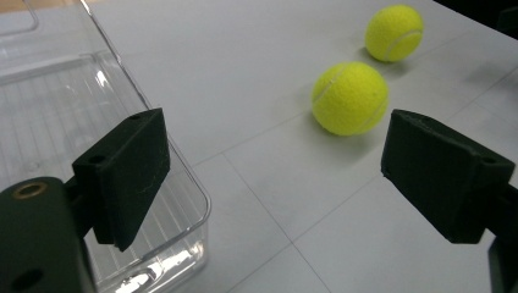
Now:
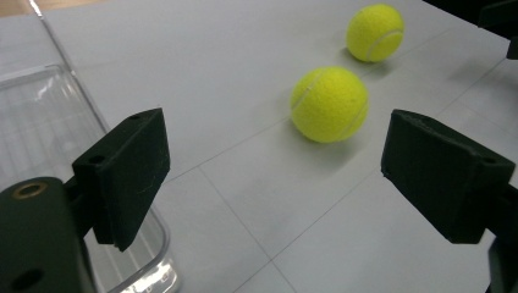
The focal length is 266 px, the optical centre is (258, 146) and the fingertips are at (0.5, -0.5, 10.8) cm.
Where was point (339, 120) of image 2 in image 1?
[360, 112]
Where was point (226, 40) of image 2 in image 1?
[247, 37]
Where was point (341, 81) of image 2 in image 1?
[363, 75]
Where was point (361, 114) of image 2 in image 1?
[381, 108]
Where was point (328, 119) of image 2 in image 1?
[349, 111]
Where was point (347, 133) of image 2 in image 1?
[367, 126]
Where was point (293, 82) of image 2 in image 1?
[314, 77]
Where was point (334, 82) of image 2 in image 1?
[356, 76]
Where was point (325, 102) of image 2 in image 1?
[347, 94]
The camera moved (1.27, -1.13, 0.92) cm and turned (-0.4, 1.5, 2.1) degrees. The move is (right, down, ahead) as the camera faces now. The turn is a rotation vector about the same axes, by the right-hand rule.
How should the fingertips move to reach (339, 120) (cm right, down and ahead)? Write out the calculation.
In image 1: (360, 112)
Lens distortion: small
Without the rotation = (360, 112) rotated by (0.4, -1.5, -2.1) degrees = (351, 107)
Disparity in y = 107 - 120 = -13 px
Pixels from centre = 107 - 146 = -39 px
Depth = (focal length × move down - pixels from centre × move ahead) / disparity = (266 × (-1.13) - (-39) × 0.92) / (-13) = (-300.58 - (-35.88)) / (-13) = -264.7 / (-13) = 20.4 cm
Right of the camera = (x - centre x) × depth / focal length = (339 - 258) × 20.4 / 266 = 6.2 cm
Down from the camera = (y - centre y) × depth / focal length = (120 - 146) × 20.4 / 266 = -2.0 cm
Offset = (right, down, depth) - fingertips = (6.2, -2.0, 20.4) - (0.5, -0.5, 10.8) = (5.7, -1.5, 9.6) cm
Between the fingers? no
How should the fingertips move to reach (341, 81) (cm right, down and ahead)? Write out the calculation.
In image 1: (363, 75)
Lens distortion: small
Without the rotation = (363, 75) rotated by (0.4, -1.5, -2.1) degrees = (353, 70)
Disparity in x = 353 - 341 = 12 px
Pixels from centre = 353 - 258 = 95 px
Depth = (focal length × move right - pixels from centre × move ahead) / disparity = (266 × 1.27 - 95 × 0.92) / 12 = (337.82 - 87.4) / 12 = 250.42 / 12 = 20.9 cm
Right of the camera = (x - centre x) × depth / focal length = (341 - 258) × 20.9 / 266 = 6.5 cm
Down from the camera = (y - centre y) × depth / focal length = (81 - 146) × 20.9 / 266 = -5.1 cm
Offset = (right, down, depth) - fingertips = (6.5, -5.1, 20.9) - (0.5, -0.5, 10.8) = (6.0, -4.6, 10.1) cm
Between the fingers? no
